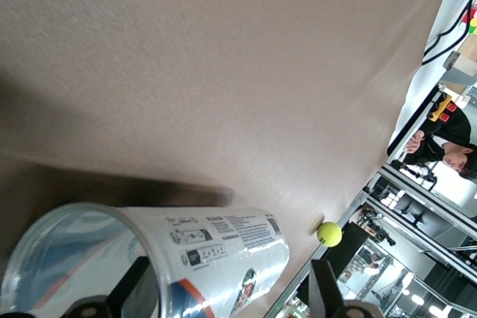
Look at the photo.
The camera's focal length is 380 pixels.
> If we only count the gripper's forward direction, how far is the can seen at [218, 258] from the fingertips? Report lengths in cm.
0.8 centimetres.
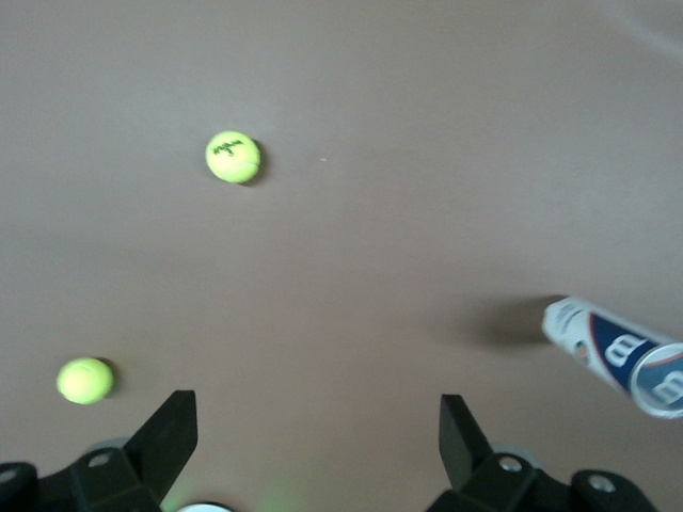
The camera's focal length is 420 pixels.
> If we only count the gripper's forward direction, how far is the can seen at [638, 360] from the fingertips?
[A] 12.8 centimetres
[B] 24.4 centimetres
B
